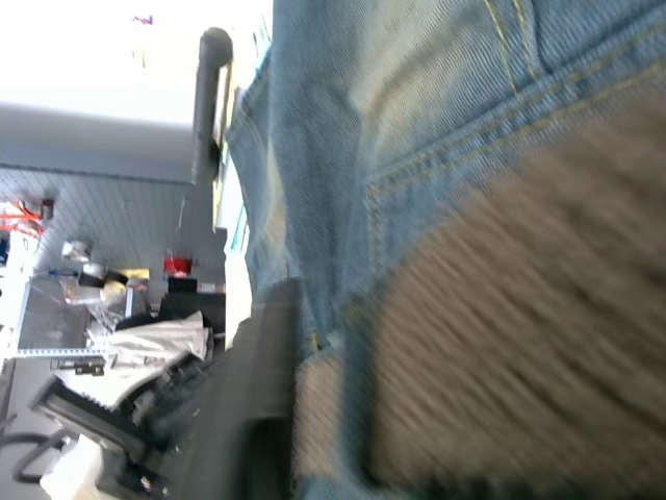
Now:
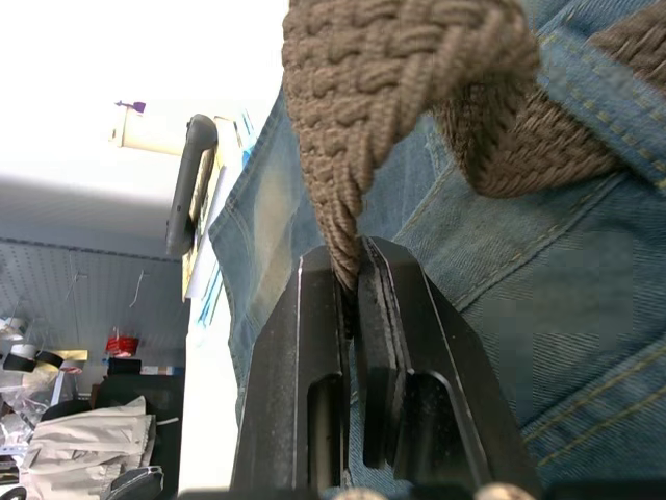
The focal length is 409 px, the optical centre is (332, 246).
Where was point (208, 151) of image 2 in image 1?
[225, 68]
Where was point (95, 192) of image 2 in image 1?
[128, 117]
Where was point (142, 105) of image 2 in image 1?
[152, 18]
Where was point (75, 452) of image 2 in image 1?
[146, 358]
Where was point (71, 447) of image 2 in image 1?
[142, 354]
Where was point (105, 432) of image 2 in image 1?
[169, 343]
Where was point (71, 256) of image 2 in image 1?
[115, 184]
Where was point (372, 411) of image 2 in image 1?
on the gripper
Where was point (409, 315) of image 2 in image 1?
on the gripper
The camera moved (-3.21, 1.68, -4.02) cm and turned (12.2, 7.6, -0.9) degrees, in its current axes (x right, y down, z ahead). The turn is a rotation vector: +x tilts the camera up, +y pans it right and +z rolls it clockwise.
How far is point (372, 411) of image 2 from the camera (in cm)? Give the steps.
Match in image 1: it moves with the camera, so can't triangulate
Depth by eye ≈ 6.3 cm
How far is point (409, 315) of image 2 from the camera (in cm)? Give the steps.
Match in image 1: it moves with the camera, so can't triangulate
Depth by eye ≈ 6.4 cm
